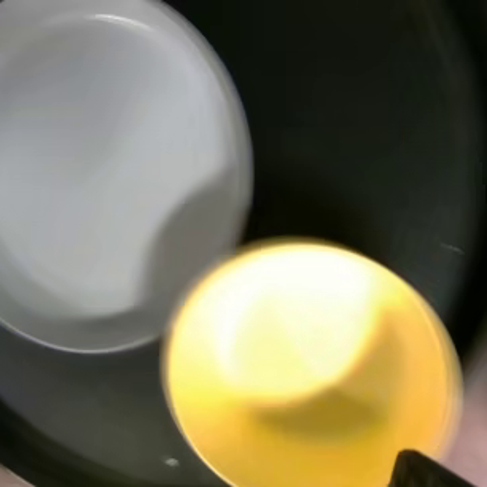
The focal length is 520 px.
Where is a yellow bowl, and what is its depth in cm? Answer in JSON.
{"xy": [314, 366], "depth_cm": 26.2}
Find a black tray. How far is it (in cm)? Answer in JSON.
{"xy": [377, 88], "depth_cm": 23.2}
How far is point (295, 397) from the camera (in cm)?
26.8
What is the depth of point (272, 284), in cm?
24.5
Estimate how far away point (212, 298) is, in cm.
23.1
